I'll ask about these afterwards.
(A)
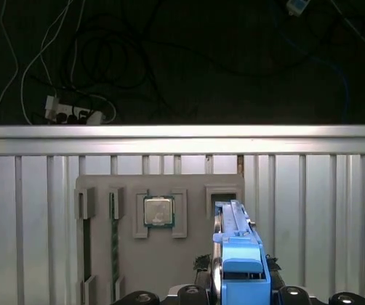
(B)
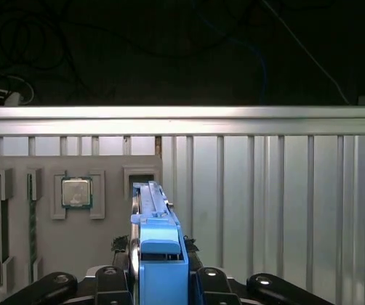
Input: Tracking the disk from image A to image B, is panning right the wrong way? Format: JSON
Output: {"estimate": "yes"}
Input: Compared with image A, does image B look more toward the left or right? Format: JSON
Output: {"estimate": "right"}
